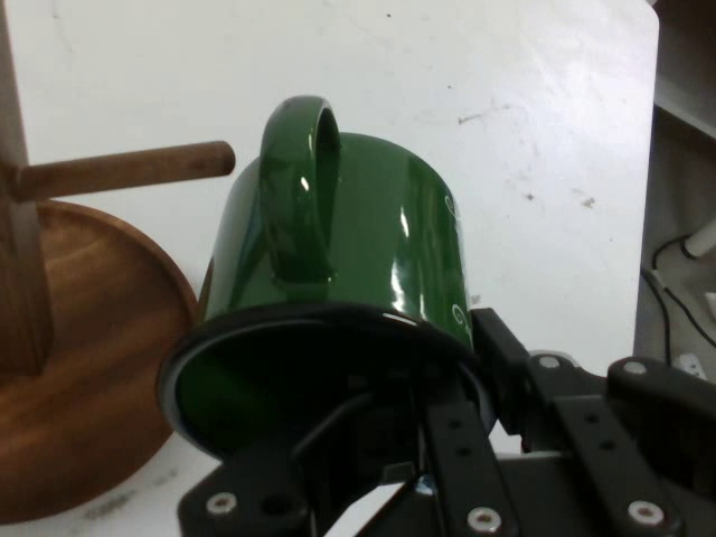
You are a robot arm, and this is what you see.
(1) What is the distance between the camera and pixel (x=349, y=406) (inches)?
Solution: 6 in
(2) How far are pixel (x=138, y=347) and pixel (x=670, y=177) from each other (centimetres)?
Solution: 174 cm
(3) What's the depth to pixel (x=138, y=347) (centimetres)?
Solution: 30 cm
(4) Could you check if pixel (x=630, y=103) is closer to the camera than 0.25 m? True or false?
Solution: false
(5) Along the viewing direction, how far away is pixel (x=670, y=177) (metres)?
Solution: 1.77 m
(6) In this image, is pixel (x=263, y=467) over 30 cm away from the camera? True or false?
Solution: false
